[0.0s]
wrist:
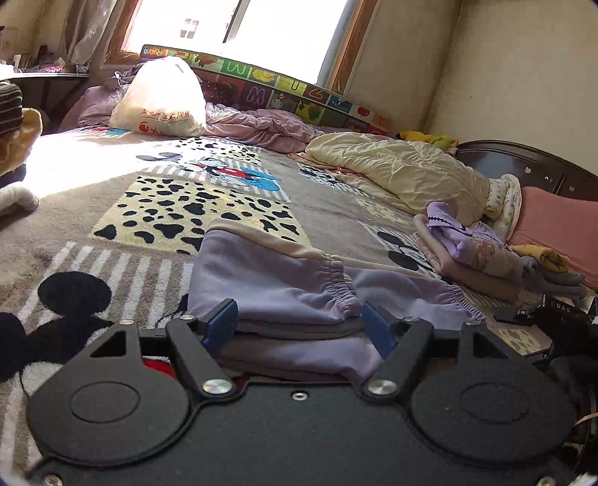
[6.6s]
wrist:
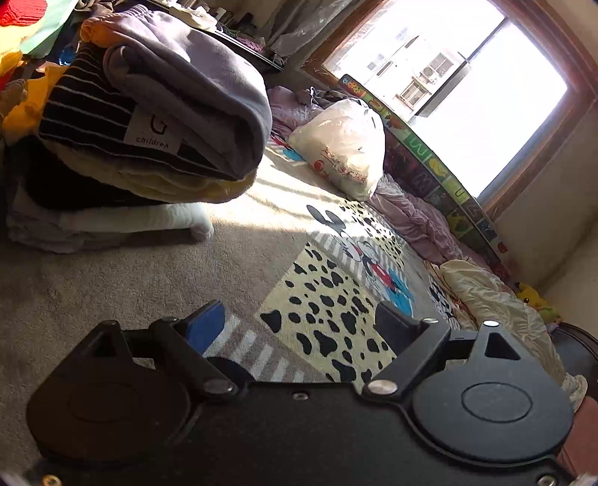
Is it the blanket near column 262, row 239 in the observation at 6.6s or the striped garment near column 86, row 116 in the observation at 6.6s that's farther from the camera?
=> the blanket
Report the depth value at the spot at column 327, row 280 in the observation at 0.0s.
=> 30.8 cm
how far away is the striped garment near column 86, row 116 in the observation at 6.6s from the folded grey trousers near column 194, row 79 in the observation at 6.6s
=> 8.7 cm
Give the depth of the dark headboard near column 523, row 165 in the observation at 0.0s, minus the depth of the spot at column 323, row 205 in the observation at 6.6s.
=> 27.0 cm
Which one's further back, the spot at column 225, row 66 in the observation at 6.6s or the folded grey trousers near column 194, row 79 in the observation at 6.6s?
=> the spot at column 225, row 66 in the observation at 6.6s
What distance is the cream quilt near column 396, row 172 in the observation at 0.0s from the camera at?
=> 95.2 cm
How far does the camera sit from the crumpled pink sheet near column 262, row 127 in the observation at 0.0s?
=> 120.8 cm
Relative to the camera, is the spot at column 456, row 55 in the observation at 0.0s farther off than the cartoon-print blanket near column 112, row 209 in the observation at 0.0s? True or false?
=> true
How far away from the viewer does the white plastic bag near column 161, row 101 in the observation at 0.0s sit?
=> 83.8 cm
